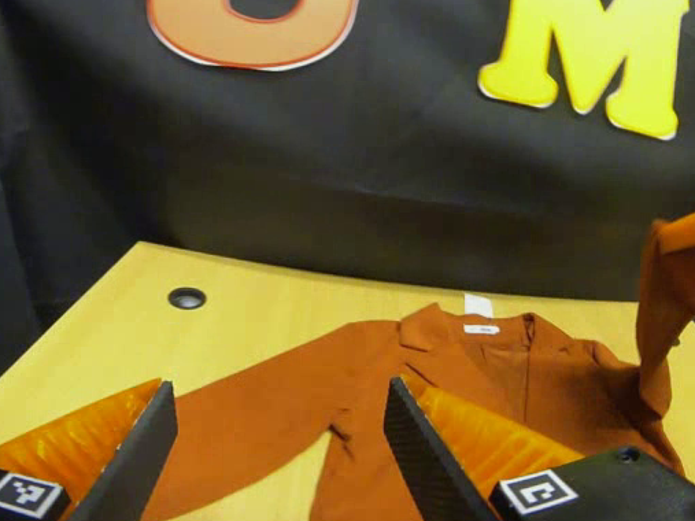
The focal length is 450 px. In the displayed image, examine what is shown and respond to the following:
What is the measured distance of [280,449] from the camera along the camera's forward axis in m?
0.37

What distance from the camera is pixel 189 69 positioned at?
49.6 centimetres

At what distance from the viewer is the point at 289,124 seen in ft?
1.78

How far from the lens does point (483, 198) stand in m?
0.61

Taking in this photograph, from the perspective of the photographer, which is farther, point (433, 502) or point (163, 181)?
point (163, 181)

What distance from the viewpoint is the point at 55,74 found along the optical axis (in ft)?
1.56

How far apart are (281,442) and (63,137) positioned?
0.58m

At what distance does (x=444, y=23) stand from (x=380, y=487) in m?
0.59

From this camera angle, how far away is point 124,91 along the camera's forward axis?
0.50m

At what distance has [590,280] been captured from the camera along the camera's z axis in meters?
0.72

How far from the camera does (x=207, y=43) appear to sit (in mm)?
479

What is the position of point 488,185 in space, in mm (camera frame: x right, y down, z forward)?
(203, -115, 594)

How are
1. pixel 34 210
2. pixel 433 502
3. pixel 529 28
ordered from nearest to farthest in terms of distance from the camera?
pixel 433 502 → pixel 529 28 → pixel 34 210

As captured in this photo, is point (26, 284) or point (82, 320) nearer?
point (82, 320)

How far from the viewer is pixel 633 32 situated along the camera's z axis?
46.0cm

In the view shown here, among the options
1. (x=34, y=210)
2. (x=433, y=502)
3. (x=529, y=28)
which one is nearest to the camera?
(x=433, y=502)

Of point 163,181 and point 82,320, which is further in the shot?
point 163,181

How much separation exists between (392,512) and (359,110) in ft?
1.67

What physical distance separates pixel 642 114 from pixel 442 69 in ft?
1.10

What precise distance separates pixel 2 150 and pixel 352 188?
54.8 cm

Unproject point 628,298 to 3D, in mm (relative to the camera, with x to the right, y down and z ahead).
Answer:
(563, 102, 745)

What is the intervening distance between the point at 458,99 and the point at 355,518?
1.779ft

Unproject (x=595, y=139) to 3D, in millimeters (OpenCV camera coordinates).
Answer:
(372, -185, 549)
